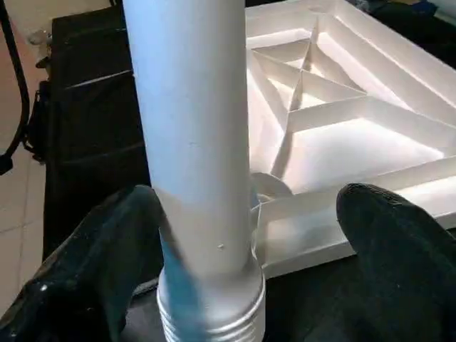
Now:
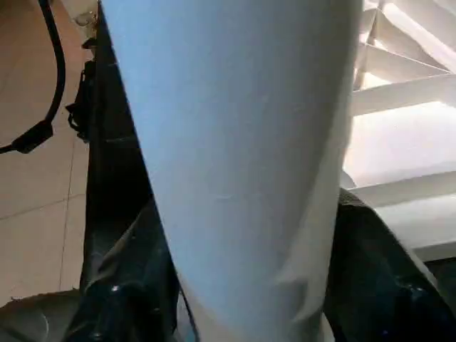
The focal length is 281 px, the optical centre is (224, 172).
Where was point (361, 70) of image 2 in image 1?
[299, 92]
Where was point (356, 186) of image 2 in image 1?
[292, 194]
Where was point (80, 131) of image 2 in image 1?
[36, 153]
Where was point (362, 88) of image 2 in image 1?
[300, 107]
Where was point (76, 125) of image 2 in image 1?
[31, 146]
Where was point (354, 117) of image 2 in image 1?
[294, 133]
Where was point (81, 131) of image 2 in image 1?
[37, 153]
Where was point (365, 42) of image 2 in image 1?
[300, 68]
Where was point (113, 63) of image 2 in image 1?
[70, 85]
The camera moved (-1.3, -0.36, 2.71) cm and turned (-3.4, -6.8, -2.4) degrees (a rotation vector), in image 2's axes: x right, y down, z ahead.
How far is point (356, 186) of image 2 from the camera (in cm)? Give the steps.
In image 1: (292, 194)
Lens distortion: small
Without the rotation = (292, 194) rotated by (3.4, 6.8, 2.4) degrees = (328, 181)
Disparity in x = 328 − 356 = -28 px
Pixels from centre = 328 − 224 = 104 px
Depth = (focal length × move right − pixels from centre × move ahead) ÷ disparity = (281 × (-1.3) − 104 × 2.71) ÷ (-28) = (-365.3 − 281.84) ÷ (-28) = -647.14 ÷ (-28) = 23.1 cm
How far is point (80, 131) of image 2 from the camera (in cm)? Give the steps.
In image 1: (36, 153)
Lens distortion: small
Without the rotation = (36, 153) rotated by (3.4, 6.8, 2.4) degrees = (81, 131)
Disparity in x = 81 − 80 = 1 px, too small to triangulate
Estimated depth ≈ 131.7 cm
